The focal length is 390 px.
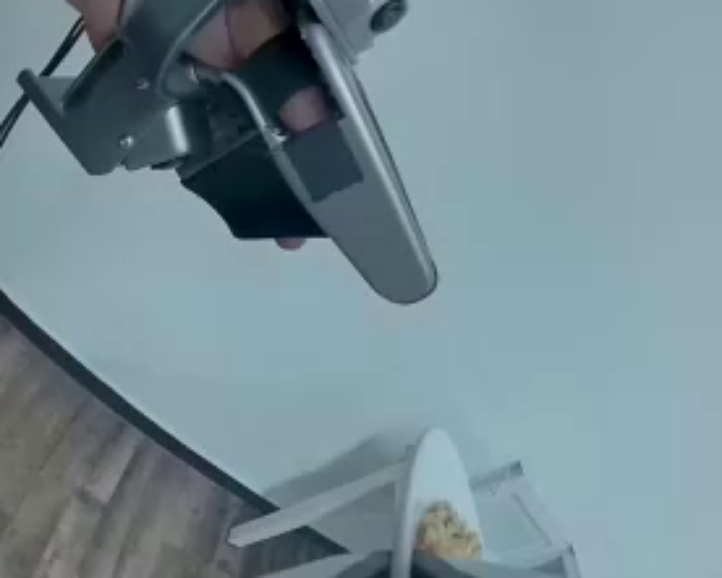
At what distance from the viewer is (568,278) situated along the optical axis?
2.580ft

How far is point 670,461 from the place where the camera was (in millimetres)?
1022

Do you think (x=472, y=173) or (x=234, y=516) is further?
(x=234, y=516)

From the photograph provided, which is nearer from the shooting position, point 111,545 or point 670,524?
point 111,545

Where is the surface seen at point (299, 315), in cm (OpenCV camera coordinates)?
(-13.4, 5.5, 86.1)

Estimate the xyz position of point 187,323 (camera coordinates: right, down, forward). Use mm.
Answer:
(-400, 69, 886)

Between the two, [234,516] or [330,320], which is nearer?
[330,320]

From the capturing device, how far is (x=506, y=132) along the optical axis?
2.249 ft

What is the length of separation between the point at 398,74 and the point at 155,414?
40.23 inches

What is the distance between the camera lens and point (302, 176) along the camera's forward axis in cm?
15.6

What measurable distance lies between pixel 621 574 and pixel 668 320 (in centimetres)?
168.7

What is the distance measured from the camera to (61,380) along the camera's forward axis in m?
0.914

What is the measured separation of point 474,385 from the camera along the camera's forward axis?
92.3 cm

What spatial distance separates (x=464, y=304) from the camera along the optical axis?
0.833 meters

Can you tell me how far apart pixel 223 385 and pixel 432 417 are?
54.4cm

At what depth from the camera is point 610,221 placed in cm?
72.7

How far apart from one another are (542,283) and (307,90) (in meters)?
0.768
